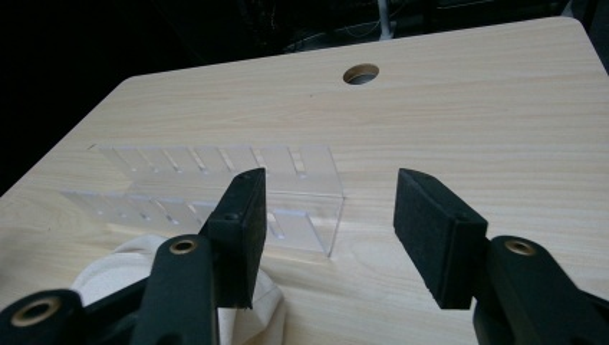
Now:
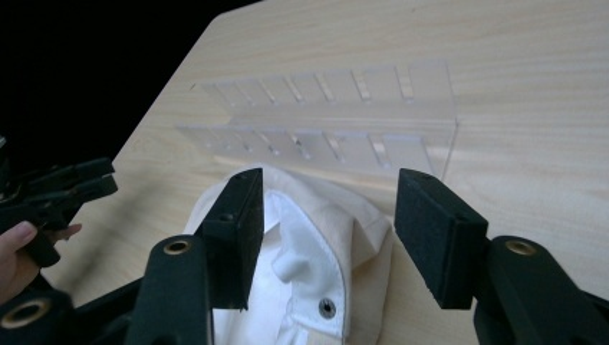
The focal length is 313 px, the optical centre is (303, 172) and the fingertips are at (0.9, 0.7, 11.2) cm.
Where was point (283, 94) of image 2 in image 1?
[187, 162]
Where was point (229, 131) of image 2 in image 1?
[124, 199]
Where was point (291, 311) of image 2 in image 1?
out of view
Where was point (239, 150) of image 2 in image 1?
[135, 218]
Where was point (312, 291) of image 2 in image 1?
out of view
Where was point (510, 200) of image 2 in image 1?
[385, 266]
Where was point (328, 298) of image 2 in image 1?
out of view
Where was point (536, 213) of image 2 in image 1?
[404, 277]
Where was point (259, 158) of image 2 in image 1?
[157, 228]
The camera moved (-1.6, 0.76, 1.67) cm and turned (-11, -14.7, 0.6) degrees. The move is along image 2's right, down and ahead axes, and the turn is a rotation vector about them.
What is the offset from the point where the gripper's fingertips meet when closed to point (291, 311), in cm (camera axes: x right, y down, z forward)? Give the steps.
Same point in image 1: out of view, so can't triangulate
Depth ~ 16.7 cm
Right of the camera = (x - centre x) * depth / focal length = (291 - 303) * 16.7 / 313 = -0.6 cm
Down from the camera = (y - centre y) * depth / focal length = (311 - 172) * 16.7 / 313 = 7.4 cm
Offset = (right, down, depth) - fingertips = (-0.6, 7.4, 16.7) - (0.9, 0.7, 11.2) = (-1.5, 6.7, 5.5) cm
Between the fingers? no
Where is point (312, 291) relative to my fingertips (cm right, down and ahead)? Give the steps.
Same point in image 1: out of view, so can't triangulate
Depth ~ 16.3 cm
Right of the camera = (x - centre x) * depth / focal length = (312 - 303) * 16.3 / 313 = 0.5 cm
Down from the camera = (y - centre y) * depth / focal length = (291 - 172) * 16.3 / 313 = 6.2 cm
Offset = (right, down, depth) - fingertips = (0.5, 6.2, 16.3) - (0.9, 0.7, 11.2) = (-0.4, 5.5, 5.1) cm
Between the fingers? no
